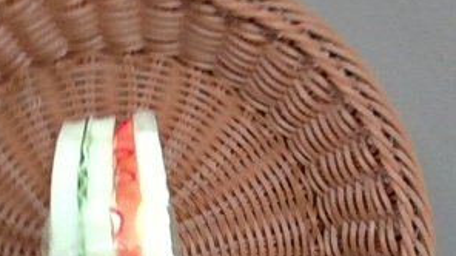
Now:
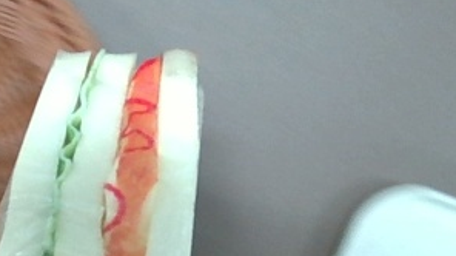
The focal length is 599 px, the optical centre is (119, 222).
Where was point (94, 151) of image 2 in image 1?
moved
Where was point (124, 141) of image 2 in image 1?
moved
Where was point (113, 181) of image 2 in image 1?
moved
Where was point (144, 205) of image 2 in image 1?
moved
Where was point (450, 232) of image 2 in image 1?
out of view
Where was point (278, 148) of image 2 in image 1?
out of view
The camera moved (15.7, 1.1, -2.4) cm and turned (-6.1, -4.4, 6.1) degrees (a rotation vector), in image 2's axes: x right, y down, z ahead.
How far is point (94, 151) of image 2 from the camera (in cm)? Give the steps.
In image 1: it moved, so can't triangulate
Estimated depth ≈ 16.0 cm
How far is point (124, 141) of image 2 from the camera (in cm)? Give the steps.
In image 1: it moved, so can't triangulate
Estimated depth ≈ 16.1 cm
